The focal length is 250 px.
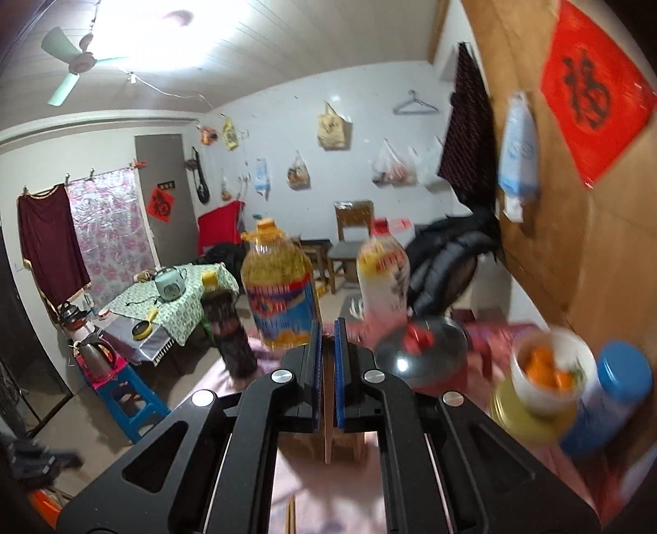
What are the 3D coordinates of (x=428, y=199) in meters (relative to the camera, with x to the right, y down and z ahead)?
(0.955, -0.603, 2.243)

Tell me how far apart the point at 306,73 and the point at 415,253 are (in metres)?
2.14

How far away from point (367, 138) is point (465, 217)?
1.56 m

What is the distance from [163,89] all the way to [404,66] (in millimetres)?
2211

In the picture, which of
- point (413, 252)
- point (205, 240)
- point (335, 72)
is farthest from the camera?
point (205, 240)

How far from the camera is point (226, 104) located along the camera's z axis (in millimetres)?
2362

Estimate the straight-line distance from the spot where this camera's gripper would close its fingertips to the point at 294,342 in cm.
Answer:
47.1

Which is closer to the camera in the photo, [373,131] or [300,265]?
[300,265]

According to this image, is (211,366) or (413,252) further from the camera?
(211,366)

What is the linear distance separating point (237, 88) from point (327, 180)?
4.583 ft

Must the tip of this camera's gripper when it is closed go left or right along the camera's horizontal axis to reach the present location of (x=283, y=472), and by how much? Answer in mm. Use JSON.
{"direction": "left", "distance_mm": 79}

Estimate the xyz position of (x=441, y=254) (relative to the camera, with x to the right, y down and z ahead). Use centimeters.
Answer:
(43.5, -3.2, 91.2)

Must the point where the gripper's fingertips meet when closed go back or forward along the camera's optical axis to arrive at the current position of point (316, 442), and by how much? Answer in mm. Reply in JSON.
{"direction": "forward", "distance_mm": 173}

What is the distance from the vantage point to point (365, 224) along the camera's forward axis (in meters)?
2.48

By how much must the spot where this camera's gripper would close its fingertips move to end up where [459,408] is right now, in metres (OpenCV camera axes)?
(0.033, 0.002, -0.078)

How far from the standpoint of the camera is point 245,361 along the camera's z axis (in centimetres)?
54.5

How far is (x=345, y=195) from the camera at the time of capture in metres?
2.46

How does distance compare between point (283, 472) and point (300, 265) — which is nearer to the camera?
point (283, 472)

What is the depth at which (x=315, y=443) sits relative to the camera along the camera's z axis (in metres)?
0.30

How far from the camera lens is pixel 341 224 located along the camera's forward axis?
100.22 inches

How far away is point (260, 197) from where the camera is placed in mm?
2704

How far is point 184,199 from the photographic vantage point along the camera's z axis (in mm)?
2728

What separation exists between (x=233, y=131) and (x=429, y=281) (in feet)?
8.75

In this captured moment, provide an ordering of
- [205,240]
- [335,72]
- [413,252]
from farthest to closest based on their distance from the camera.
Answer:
[205,240] > [335,72] > [413,252]

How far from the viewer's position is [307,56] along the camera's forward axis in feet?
5.27

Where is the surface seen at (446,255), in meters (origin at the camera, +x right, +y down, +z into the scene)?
(0.444, -0.027, 0.890)

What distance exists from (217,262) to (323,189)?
51.43 inches
